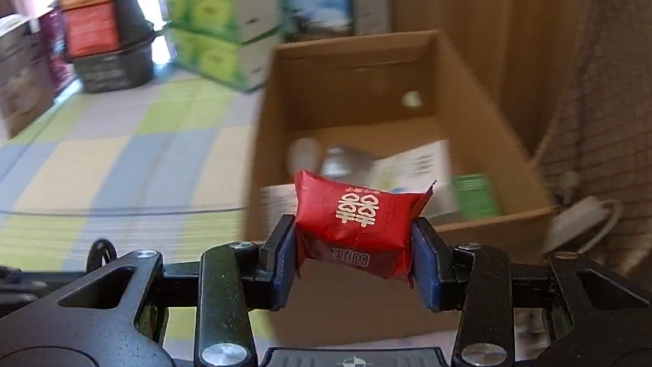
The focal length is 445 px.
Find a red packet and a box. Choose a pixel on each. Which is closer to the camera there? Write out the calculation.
Red packet: pixel (358, 227), depth ≈ 13.1 cm
Box: pixel (385, 310), depth ≈ 30.8 cm
Depths: 13.1 < 30.8
Closer: red packet
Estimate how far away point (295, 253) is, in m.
0.125
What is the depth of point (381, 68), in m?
0.562
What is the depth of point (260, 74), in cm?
71.2
